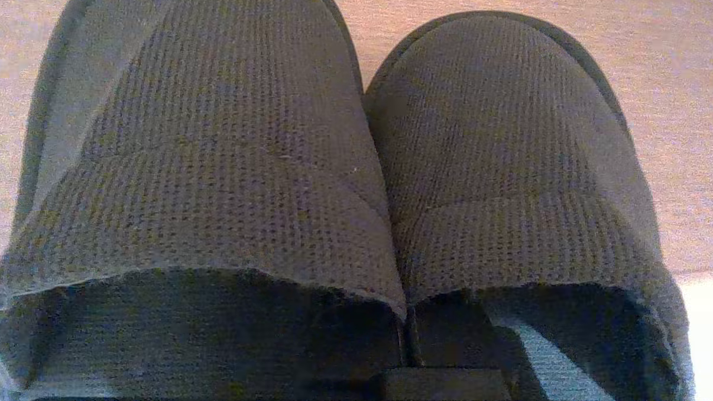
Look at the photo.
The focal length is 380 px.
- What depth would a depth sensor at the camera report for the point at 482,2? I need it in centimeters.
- 23.0 cm
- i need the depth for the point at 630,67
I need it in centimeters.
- 24.4 cm
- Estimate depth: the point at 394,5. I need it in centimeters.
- 21.1 cm
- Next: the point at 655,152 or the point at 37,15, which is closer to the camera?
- the point at 37,15
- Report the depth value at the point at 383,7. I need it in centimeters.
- 20.9 cm
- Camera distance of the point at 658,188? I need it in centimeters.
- 21.5 cm
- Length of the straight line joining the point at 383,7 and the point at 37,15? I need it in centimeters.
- 17.1 cm
